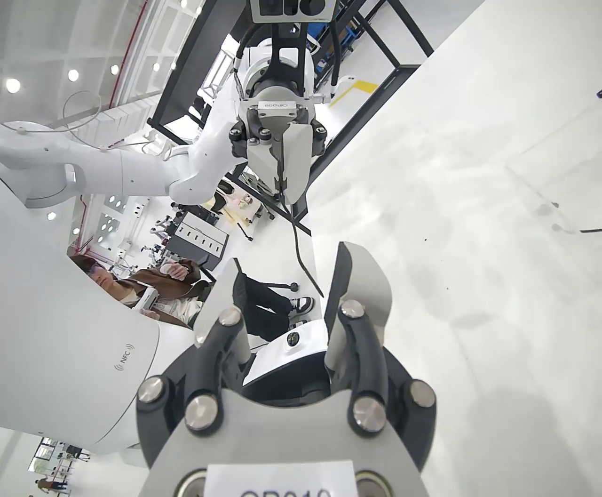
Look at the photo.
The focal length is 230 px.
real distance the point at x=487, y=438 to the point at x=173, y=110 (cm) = 97.2
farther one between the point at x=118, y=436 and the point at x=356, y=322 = point at x=118, y=436
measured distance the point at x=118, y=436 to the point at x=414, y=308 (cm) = 40.4
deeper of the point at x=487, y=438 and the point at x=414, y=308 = point at x=414, y=308
